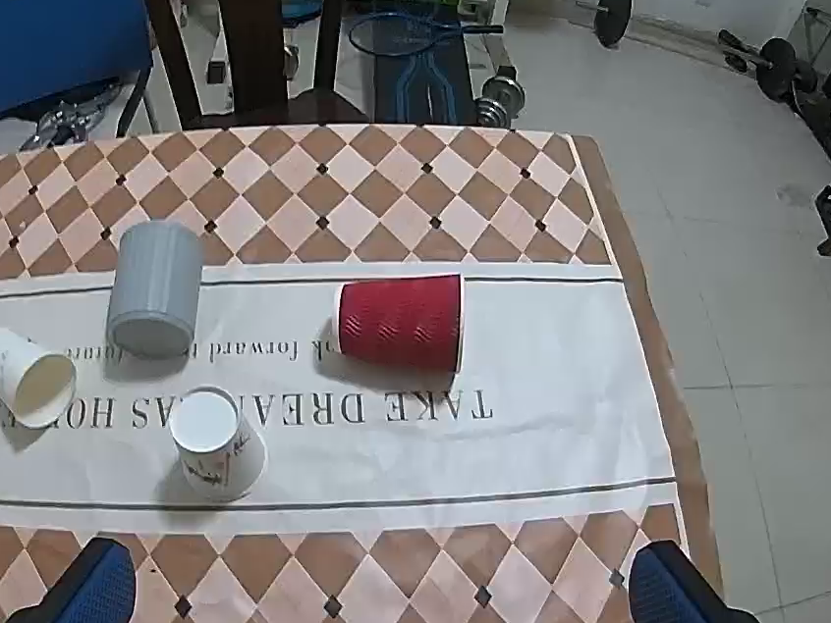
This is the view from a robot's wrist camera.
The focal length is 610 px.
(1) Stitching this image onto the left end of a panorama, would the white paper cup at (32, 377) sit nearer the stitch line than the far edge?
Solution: no
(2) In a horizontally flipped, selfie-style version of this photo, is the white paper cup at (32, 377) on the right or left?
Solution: right
